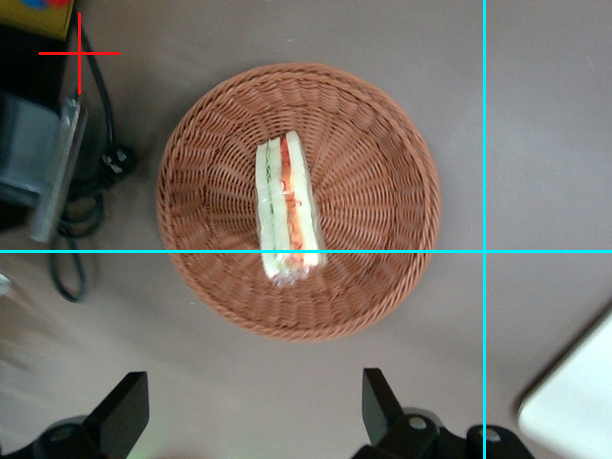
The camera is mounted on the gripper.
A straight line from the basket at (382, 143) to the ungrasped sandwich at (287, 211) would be 13.0 cm long.
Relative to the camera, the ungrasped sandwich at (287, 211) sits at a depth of 33.4 cm.
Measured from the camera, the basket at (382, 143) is 38.3 cm away.
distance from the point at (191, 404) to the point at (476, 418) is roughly 39.9 cm
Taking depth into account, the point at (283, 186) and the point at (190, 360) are 30.9 cm apart.
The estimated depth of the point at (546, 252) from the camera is 42.5 cm.
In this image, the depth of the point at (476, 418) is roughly 50.1 cm.
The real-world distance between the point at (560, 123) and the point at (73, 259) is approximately 59.4 cm.
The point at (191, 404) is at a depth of 53.4 cm.
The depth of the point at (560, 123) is 38.3 cm.
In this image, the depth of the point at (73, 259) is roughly 47.7 cm.
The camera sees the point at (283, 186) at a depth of 34.6 cm.
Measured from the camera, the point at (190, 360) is 51.2 cm away.
